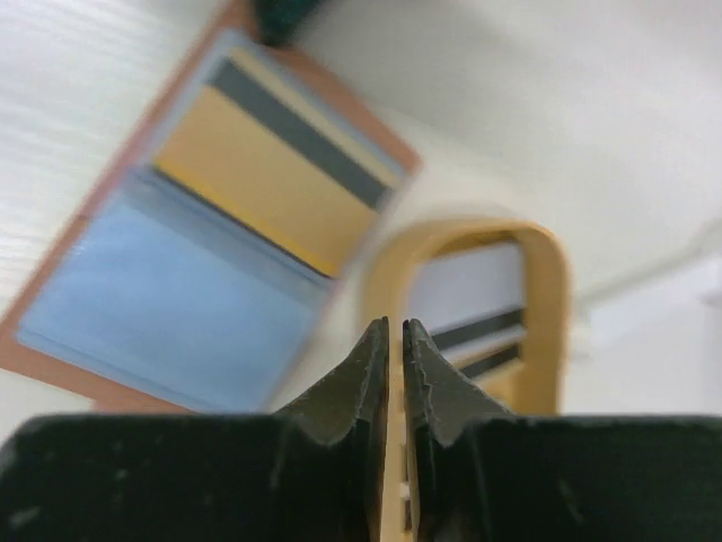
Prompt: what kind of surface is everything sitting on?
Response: it's a plain, pale whitish surface that looks like a tabletop.

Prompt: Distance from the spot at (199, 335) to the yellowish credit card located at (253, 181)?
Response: 6.6 centimetres.

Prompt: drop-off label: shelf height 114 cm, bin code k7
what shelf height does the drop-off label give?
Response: 114 cm

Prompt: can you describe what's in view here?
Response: it's a blurry close-up with dark gripper fingers along the bottom. on the left is a flat brown-edged piece with a light blue section and a tan section crossed by a dark stripe, and to the right is a tan, rounded holder with striped flat pieces inside. something dark green pokes in at the top and there's a blurry white shape at the right edge.

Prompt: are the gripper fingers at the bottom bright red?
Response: no, they're black

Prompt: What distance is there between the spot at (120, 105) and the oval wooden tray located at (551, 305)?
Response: 21.0 centimetres.

